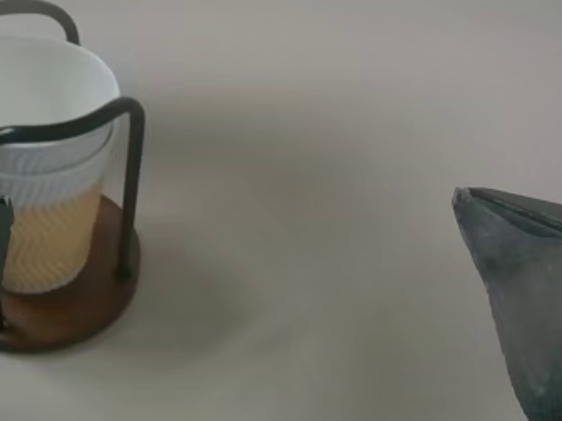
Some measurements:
1. Tell me how far it is between point [482, 226] and point [559, 375].
A. 1.6 inches B. 0.9 inches
B
2. From the viewpoint of this shot, is point [487, 263] under 2 inches away?
A. No B. Yes
A
3. How far is point [255, 356] located from point [521, 268]?
A. 17.4 inches B. 2.7 inches C. 9.3 inches D. 5.0 inches
C
